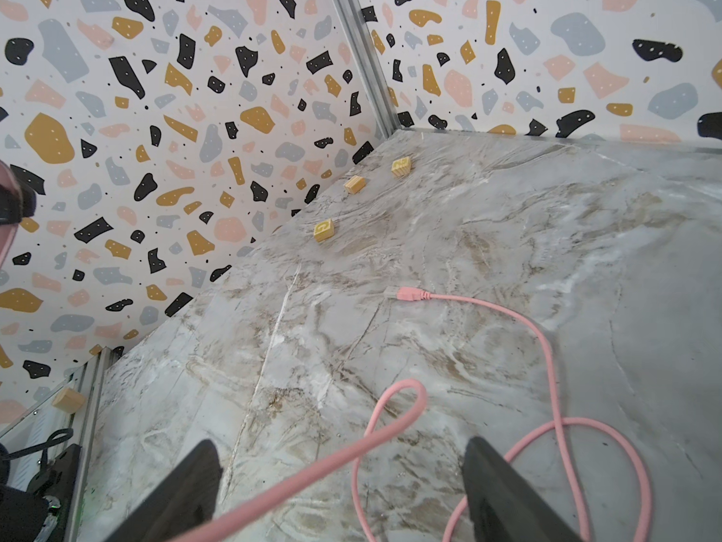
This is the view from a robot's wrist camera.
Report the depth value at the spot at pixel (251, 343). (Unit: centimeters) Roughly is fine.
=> Around 42 cm
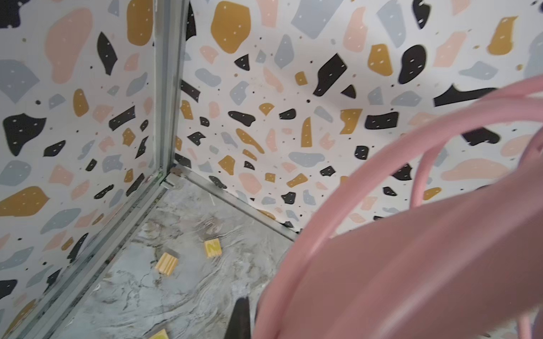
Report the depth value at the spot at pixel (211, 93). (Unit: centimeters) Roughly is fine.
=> Around 41 cm
